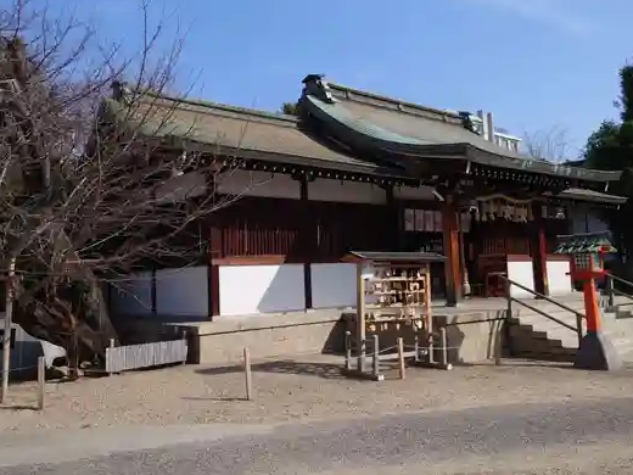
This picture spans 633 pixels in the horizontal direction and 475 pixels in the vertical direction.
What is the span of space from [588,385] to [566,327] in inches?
123

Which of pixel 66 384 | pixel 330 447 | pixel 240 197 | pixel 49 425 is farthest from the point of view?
pixel 240 197

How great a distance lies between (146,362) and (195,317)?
6.22 ft

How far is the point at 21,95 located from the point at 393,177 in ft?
27.1

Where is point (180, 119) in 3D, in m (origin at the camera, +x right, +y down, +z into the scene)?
(-3.06, -2.65, 15.27)

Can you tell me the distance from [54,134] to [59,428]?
4.88 metres

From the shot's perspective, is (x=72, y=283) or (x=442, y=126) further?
(x=442, y=126)

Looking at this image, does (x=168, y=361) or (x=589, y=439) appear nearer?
(x=589, y=439)

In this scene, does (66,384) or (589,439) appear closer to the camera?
(589,439)

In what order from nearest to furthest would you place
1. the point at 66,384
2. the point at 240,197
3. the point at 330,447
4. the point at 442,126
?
the point at 330,447
the point at 66,384
the point at 240,197
the point at 442,126

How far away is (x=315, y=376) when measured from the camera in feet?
38.3

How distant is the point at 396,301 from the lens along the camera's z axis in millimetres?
12759

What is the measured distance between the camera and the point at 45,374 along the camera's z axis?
12255 mm

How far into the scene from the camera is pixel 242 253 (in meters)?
13.6

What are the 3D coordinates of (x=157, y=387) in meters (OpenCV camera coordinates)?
(-2.51, 2.37, 10.78)

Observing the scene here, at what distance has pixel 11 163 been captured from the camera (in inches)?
413

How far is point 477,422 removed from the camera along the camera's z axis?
28.3ft

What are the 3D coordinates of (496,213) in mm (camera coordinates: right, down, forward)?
(4412, -590, 17063)

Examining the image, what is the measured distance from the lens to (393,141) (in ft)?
51.0

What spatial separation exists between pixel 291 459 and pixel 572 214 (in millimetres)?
18037

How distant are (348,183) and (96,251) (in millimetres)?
5747

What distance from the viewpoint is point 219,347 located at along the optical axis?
1276 centimetres

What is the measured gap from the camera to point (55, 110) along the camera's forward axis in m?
11.2
